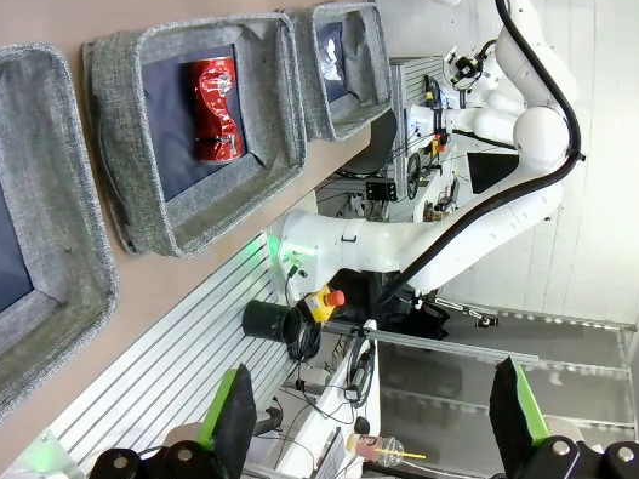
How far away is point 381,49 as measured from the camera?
2.728 feet

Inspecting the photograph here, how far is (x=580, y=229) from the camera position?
3.31 metres

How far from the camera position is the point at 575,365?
3.23 metres

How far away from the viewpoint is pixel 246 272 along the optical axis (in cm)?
89.5

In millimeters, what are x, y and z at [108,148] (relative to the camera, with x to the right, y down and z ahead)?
(-194, -84, 367)

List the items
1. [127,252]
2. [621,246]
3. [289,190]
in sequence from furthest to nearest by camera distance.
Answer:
[621,246]
[289,190]
[127,252]

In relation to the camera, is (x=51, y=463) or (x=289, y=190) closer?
(x=51, y=463)

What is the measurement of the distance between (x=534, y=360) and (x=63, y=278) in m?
3.72

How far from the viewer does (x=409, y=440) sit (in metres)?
2.90

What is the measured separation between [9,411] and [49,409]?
131 millimetres

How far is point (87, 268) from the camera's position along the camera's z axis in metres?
0.34

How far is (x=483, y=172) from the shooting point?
2.73 metres

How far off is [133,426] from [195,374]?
17.0 centimetres

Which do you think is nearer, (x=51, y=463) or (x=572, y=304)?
(x=51, y=463)

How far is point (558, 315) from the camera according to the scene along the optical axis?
3.76 m

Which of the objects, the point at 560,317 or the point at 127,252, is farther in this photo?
the point at 560,317

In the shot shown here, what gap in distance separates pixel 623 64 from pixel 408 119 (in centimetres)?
210.1

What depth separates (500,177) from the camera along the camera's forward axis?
2.69 m

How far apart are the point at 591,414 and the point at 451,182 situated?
2.12m

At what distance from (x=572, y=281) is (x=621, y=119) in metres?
1.56

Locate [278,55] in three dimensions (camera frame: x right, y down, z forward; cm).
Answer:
(-5.7, -24.5, 55.0)

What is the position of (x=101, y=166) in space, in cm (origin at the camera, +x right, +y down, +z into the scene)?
(-21.2, -7.2, 38.8)

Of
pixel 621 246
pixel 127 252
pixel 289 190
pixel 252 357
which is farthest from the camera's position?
pixel 621 246
